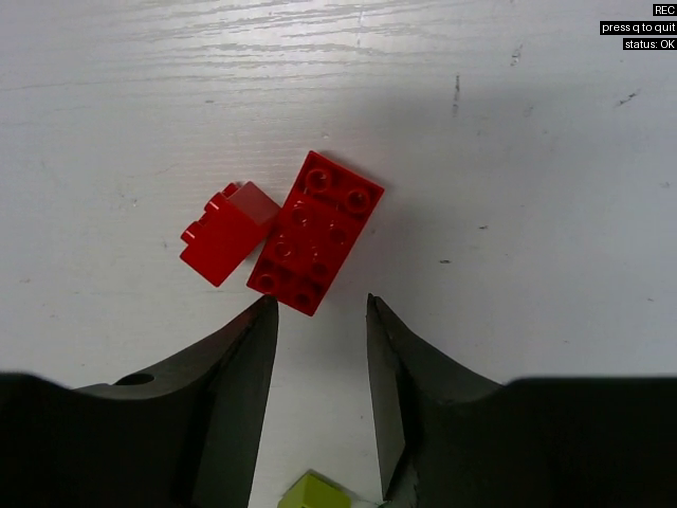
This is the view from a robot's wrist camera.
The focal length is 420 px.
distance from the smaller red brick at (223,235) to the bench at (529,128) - 12.5 centimetres
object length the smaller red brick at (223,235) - 4.2 centimetres
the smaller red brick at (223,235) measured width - 2.4 centimetres
